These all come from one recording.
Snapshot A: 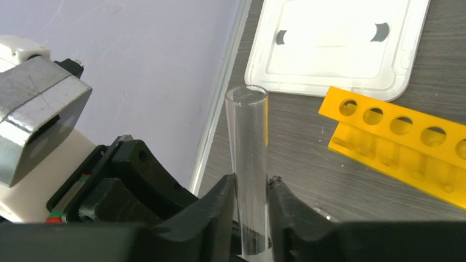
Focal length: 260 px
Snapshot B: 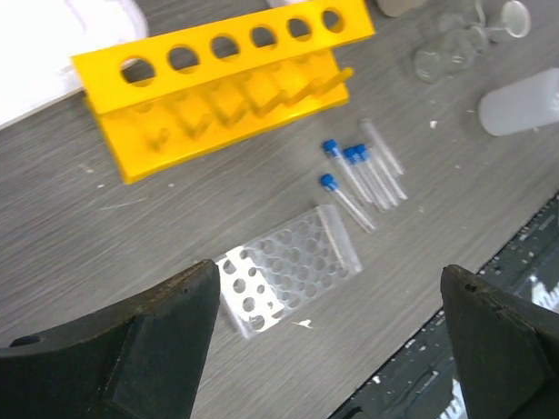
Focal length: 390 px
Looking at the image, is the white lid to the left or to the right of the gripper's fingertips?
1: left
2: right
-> 1
